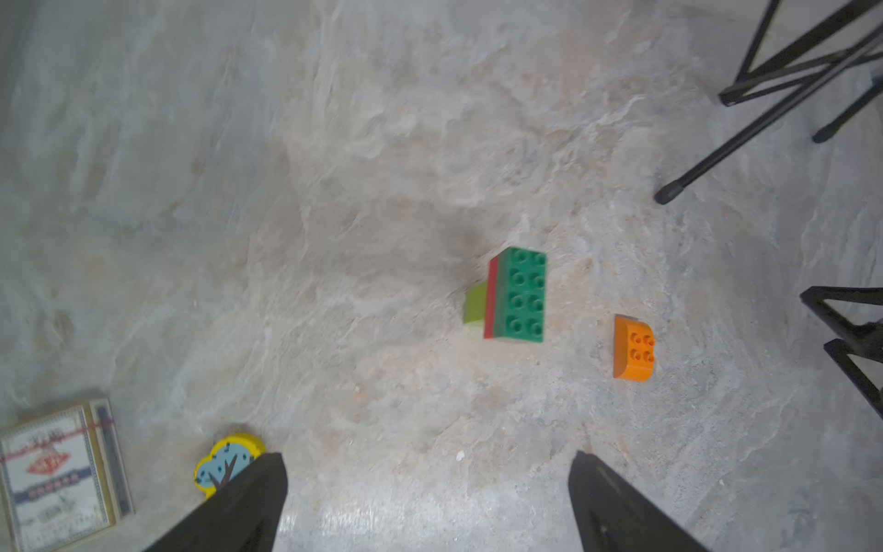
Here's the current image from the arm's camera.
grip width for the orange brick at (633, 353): 3.7cm
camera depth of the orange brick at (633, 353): 30.9cm
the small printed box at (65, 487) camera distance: 20.9cm
